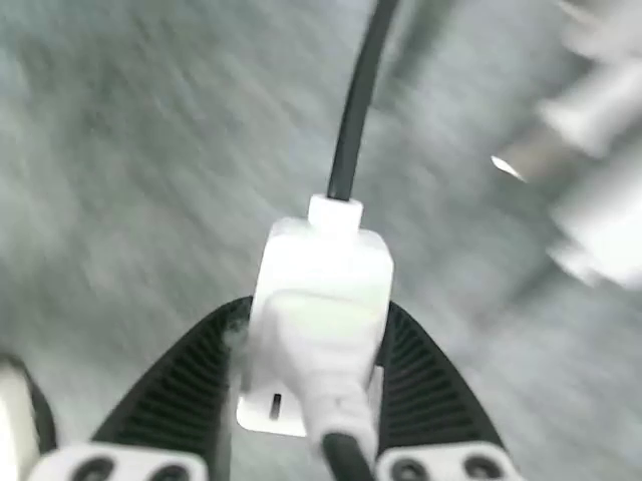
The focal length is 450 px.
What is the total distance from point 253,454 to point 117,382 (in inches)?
2.80

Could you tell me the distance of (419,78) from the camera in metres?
0.144

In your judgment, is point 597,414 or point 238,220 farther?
point 597,414

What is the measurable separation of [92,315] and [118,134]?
0.075 m

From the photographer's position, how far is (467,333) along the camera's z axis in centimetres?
18.7

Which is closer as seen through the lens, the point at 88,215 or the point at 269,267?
the point at 269,267

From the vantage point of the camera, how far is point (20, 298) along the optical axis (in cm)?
17.8

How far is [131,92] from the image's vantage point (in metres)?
0.155

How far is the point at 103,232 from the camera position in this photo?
172 millimetres

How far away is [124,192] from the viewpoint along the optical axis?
6.59 inches

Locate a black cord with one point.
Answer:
[352, 111]

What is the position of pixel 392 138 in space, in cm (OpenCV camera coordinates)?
(2.6, -3.2, 15.3)

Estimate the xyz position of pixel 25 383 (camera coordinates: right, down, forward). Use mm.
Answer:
(-123, 62, 192)

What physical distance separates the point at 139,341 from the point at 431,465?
14.9 cm

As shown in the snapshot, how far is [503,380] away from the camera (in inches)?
7.78

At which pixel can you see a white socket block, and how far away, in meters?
(318, 290), 0.111 meters

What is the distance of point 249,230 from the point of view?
0.175m

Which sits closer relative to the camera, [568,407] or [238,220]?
[238,220]

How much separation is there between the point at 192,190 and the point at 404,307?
3.70 inches
